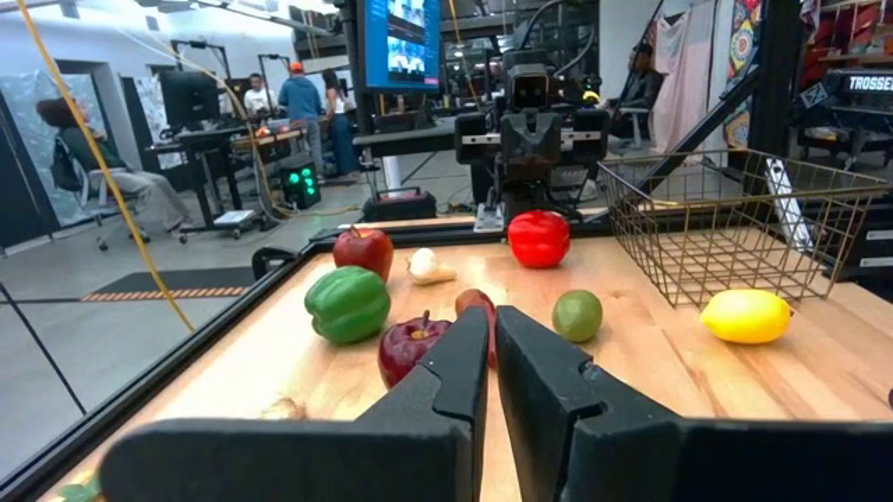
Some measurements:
Q: How far is the small green fruit beyond where the jaws currently end, along the gripper axis in millimeters?
A: 298 mm.
Q: I need the approach-axis distance from the fingertips to the yellow lemon. I need it in millimeters.
A: 266 mm.
Q: Based on this wrist cam shot, is the yellow lemon left of where the TCP is now?
A: No.
Q: Looking at the image, is the small green fruit situated on the gripper's left or right?
A: Right.
